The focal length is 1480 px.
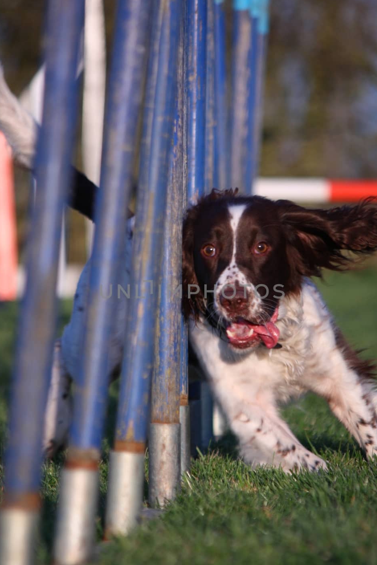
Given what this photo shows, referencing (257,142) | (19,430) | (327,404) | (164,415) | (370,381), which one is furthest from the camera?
(257,142)

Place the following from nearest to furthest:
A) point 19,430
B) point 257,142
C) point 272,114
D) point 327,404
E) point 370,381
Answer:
point 19,430
point 370,381
point 327,404
point 257,142
point 272,114

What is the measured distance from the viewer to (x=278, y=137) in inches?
1408

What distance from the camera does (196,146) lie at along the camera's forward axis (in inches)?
211

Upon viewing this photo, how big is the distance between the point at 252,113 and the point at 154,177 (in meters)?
6.46

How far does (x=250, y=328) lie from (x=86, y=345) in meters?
2.31

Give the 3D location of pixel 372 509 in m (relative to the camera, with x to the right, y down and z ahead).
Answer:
(0.45, 0.55, 3.59)

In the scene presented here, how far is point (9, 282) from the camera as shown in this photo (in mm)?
18003

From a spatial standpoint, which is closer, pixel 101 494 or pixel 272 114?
pixel 101 494

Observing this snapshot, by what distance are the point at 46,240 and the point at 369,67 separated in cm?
3278

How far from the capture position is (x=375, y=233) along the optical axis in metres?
5.93

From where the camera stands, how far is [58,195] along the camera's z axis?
108 inches

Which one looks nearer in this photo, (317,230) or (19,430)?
(19,430)

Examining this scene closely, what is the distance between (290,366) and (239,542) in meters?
2.43

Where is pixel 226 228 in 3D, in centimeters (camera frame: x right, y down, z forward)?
(14, -21, 568)

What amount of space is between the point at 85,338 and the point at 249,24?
22.0 feet

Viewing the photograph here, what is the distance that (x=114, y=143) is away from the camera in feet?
10.3

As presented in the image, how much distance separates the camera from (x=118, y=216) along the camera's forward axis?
10.2ft

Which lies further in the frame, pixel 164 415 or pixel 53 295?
pixel 164 415

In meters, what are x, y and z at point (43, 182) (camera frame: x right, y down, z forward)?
(-0.27, -0.18, 2.73)

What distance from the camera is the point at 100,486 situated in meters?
4.34

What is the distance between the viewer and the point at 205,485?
429 centimetres

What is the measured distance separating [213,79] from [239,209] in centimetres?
114
